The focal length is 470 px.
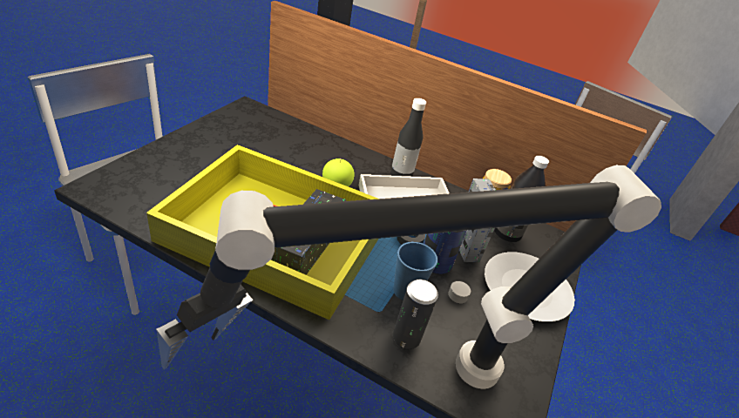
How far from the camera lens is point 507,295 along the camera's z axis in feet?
2.38

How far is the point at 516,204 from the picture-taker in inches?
22.20

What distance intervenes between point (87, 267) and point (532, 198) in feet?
6.72

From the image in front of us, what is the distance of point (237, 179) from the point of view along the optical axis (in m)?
1.15

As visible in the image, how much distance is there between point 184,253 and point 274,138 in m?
0.49

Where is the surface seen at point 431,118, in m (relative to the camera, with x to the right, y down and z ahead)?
(0.181, -0.262, 1.378)

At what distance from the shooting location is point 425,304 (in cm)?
77.4

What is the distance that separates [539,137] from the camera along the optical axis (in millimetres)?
1257

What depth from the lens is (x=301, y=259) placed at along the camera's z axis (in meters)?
0.89

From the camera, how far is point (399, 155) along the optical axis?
1197 millimetres

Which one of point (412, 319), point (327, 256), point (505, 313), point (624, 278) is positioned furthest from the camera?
point (624, 278)

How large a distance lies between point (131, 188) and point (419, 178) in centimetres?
68.7

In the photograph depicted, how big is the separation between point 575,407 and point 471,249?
126.9 cm

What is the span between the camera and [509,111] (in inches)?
49.59

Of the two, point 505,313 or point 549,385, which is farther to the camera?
point 549,385

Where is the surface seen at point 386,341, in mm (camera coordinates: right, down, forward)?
(31, 242, 861)

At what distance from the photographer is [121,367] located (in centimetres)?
172.1

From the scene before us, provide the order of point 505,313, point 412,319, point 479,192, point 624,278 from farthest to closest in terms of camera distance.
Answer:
point 624,278
point 412,319
point 505,313
point 479,192

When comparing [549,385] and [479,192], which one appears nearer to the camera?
[479,192]

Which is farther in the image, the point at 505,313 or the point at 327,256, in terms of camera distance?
the point at 327,256

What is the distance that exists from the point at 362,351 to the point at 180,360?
121.1 centimetres

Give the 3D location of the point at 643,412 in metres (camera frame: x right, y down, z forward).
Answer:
(1.117, 0.829, 1.931)

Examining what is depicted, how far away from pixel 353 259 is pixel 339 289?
7.1 centimetres
